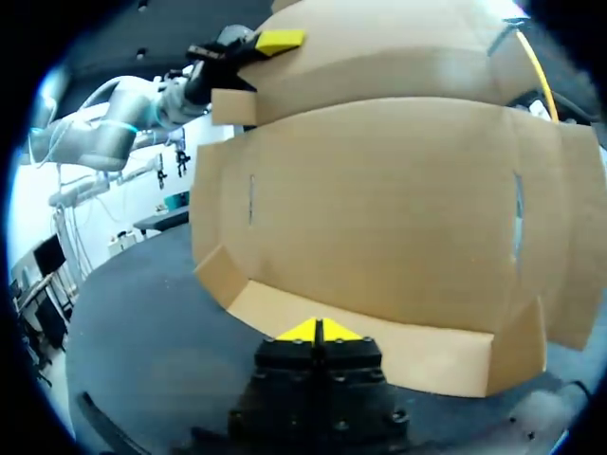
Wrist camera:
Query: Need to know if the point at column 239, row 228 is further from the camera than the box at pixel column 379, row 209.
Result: yes
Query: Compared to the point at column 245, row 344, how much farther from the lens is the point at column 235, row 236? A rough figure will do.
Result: around 6 centimeters
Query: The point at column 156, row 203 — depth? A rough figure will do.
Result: around 206 centimeters
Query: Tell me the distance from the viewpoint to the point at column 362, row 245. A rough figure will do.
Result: around 12 centimeters
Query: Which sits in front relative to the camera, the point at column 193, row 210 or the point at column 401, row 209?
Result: the point at column 401, row 209
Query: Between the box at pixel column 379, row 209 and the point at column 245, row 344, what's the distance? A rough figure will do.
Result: around 12 centimeters
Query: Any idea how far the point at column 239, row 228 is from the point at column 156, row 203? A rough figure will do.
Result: around 295 centimeters
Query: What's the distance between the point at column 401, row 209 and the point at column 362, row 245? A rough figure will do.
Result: around 3 centimeters
